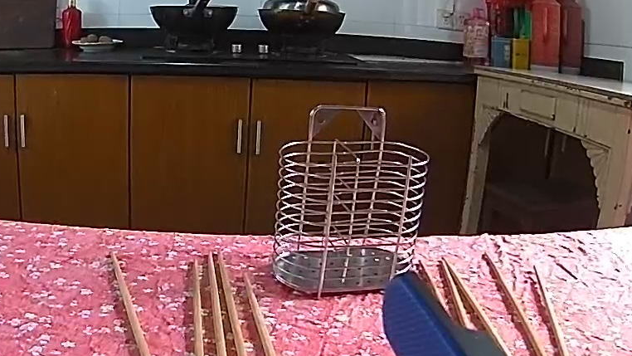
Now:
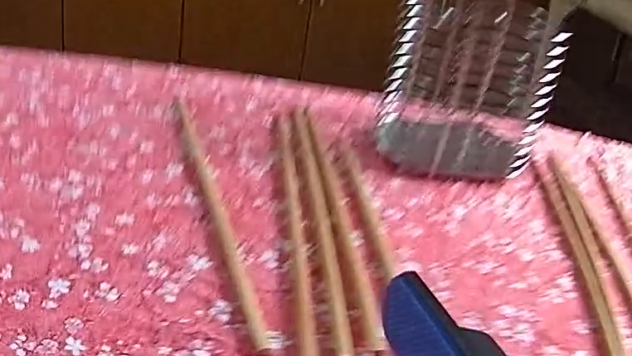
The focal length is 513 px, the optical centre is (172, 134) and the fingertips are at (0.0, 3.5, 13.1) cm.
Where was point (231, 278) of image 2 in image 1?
out of view
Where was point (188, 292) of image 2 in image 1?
out of view
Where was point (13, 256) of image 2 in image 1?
out of view
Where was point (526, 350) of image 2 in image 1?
out of view
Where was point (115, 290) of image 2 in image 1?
out of view
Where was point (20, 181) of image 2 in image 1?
out of view
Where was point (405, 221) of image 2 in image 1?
[293, 331]
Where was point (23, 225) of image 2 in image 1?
out of view
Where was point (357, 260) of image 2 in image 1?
out of view
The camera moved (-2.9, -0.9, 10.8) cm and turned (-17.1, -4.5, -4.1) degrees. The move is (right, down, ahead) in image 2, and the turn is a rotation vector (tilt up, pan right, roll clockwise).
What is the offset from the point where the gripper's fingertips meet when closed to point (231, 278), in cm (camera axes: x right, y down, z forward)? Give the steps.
Match in image 1: out of view, so can't triangulate
Depth ≈ 26.1 cm
Right of the camera ≈ 3.1 cm
Down from the camera ≈ 7.6 cm
From the fingertips = (right, down, depth) - fingertips = (3.1, 7.6, 26.1) - (0.0, 3.5, 13.1) = (3.1, 4.1, 13.0) cm
Would the fingertips close on that exact spot? no
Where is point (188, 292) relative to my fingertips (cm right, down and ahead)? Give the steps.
Match in image 1: out of view, so can't triangulate
Depth ≈ 25.3 cm
Right of the camera ≈ 0.8 cm
Down from the camera ≈ 8.1 cm
From the fingertips = (right, down, depth) - fingertips = (0.8, 8.1, 25.3) - (0.0, 3.5, 13.1) = (0.8, 4.6, 12.2) cm
Would the fingertips close on that exact spot? no
